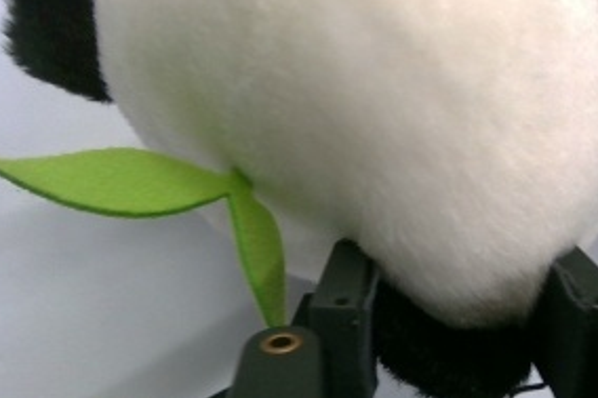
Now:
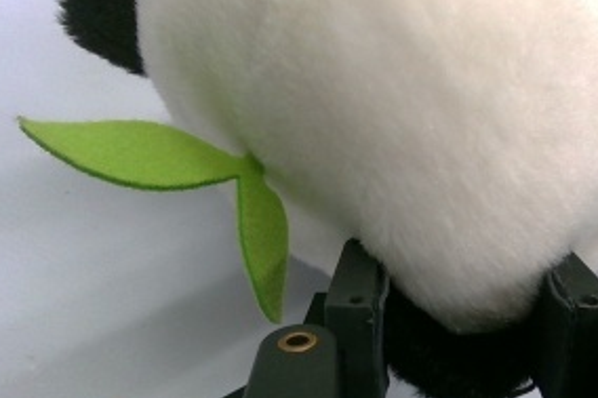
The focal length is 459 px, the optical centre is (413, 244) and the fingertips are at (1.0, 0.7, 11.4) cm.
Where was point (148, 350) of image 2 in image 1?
[126, 355]
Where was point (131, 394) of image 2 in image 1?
[110, 397]
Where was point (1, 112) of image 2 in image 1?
out of view
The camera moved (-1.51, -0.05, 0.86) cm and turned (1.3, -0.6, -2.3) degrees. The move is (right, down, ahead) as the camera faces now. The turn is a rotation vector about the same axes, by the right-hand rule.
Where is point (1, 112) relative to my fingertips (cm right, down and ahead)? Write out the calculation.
Same point in image 1: out of view, so can't triangulate
Depth by eye ~ 13.5 cm
Right of the camera ~ -12.3 cm
Down from the camera ~ -3.9 cm
From the fingertips = (right, down, depth) - fingertips = (-12.3, -3.9, 13.5) - (1.0, 0.7, 11.4) = (-13.3, -4.6, 2.1) cm
Would closing now pinch that exact spot? no
